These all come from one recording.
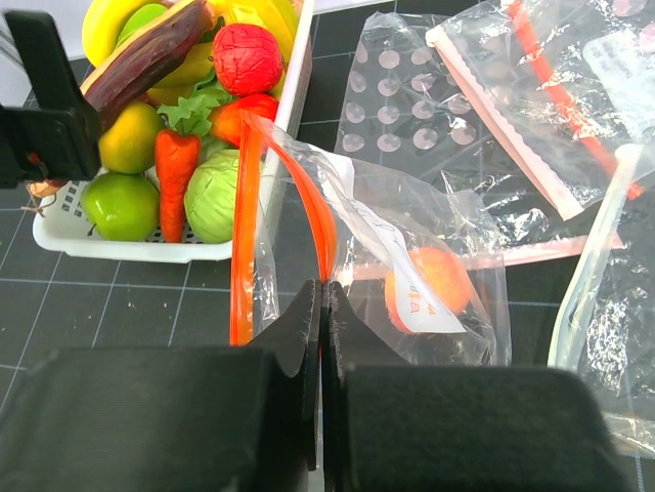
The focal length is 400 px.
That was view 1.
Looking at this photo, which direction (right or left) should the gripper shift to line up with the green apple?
left
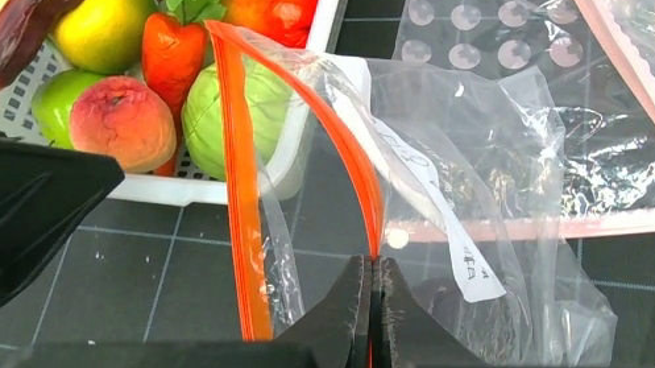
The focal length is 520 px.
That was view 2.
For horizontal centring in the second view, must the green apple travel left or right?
right
